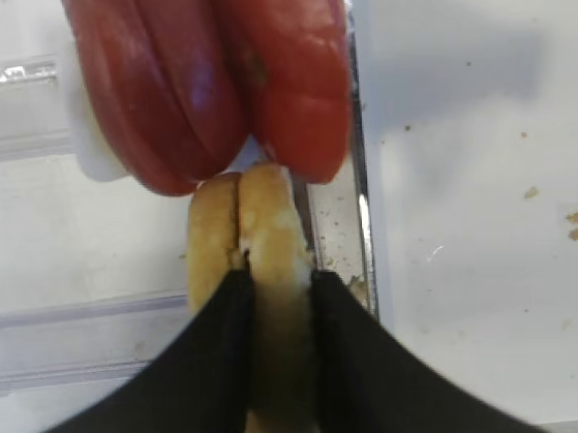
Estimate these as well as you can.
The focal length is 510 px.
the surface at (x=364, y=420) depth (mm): 62
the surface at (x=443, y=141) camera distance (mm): 189
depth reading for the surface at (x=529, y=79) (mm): 181
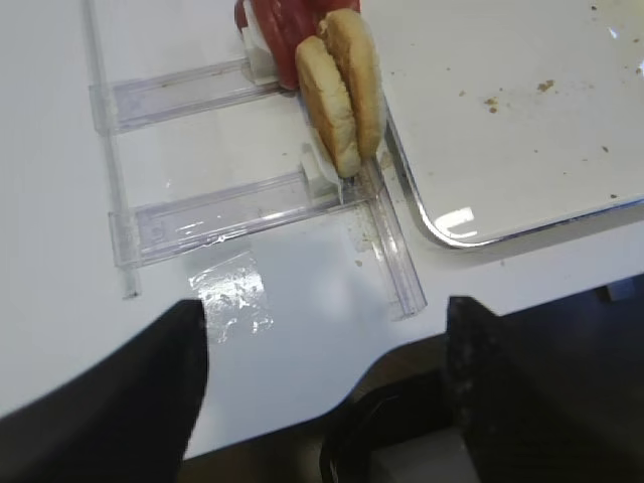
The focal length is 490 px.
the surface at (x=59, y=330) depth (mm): 311
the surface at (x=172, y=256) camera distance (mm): 327
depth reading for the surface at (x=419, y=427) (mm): 934
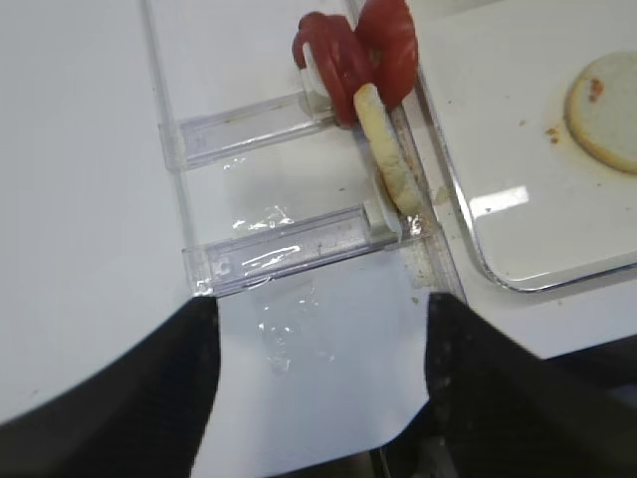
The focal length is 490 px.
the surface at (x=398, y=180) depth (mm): 281
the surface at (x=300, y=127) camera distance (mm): 375
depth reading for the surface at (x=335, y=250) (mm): 350
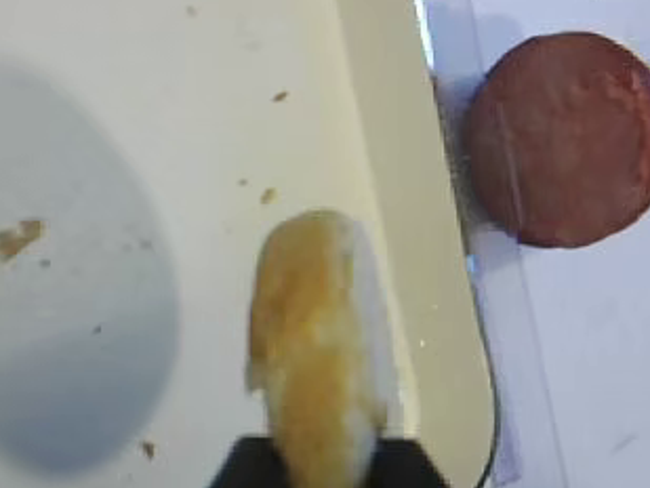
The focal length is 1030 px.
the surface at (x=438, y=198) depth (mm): 302
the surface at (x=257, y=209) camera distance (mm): 285
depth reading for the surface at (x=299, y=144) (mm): 296
